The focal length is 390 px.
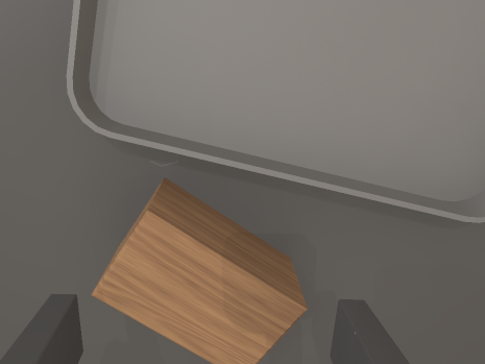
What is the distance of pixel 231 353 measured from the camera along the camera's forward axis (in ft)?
0.455

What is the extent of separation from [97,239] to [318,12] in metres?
0.125

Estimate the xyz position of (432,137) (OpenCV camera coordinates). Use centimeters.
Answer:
(7.1, -1.7, 15.5)

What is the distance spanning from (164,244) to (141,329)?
79 millimetres

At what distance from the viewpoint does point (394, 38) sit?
0.473 feet

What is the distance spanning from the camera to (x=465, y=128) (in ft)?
0.508

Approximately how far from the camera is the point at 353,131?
0.503 feet

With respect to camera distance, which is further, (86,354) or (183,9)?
(86,354)

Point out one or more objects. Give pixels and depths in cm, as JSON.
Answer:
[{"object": "tray", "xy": [323, 69], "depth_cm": 14.6}, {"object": "block", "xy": [202, 282], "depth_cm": 12.9}]

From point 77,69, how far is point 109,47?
16mm

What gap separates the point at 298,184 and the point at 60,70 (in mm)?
103

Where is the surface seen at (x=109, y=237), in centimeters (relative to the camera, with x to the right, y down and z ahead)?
(-5.8, 2.4, 16.6)

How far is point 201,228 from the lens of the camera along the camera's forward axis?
0.137 meters

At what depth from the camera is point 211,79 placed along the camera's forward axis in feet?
0.477

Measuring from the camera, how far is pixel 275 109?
150mm

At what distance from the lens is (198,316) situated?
13.3 cm
